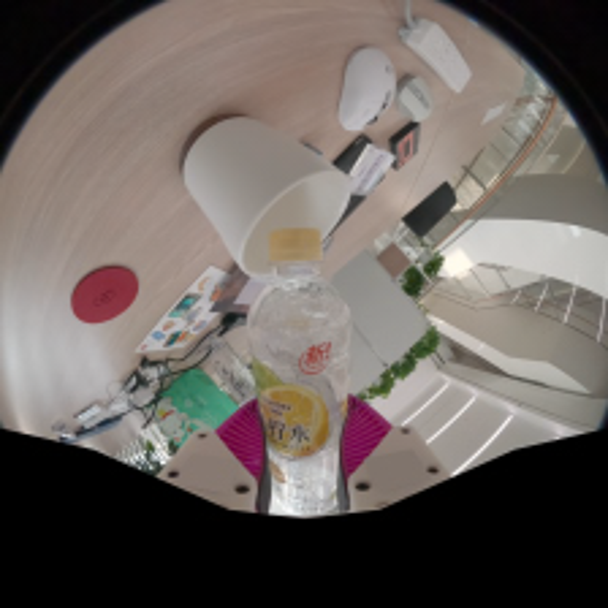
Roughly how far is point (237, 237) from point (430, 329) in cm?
321.2

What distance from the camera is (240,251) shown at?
0.394ft

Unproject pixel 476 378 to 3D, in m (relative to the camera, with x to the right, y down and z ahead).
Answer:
(5.555, 2.445, 5.834)

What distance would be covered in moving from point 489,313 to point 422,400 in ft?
14.523

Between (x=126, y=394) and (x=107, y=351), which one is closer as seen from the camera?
(x=107, y=351)

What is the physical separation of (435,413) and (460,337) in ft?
9.497

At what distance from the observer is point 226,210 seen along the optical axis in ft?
0.382

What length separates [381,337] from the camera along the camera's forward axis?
285.9 centimetres

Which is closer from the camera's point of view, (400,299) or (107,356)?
(107,356)

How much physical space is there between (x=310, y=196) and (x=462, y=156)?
1.096 m

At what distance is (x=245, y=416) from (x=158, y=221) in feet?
0.598

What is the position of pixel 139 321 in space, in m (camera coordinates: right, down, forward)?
(-0.230, 0.026, 0.273)

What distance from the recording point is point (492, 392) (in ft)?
15.720

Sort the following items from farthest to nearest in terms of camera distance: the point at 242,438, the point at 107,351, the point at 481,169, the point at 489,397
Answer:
the point at 489,397 → the point at 481,169 → the point at 107,351 → the point at 242,438

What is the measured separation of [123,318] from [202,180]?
0.225 m

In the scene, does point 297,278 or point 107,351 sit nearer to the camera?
point 297,278

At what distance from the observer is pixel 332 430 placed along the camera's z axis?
0.365 feet

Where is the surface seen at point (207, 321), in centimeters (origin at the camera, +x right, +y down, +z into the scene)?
(-19.4, 3.8, 45.2)

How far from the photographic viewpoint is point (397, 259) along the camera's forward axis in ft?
9.881

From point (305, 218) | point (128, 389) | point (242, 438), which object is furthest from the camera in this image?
point (128, 389)

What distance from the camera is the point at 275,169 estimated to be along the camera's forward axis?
10.7 centimetres

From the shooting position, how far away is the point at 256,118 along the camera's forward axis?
6.09 inches

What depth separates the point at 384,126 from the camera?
27.2cm
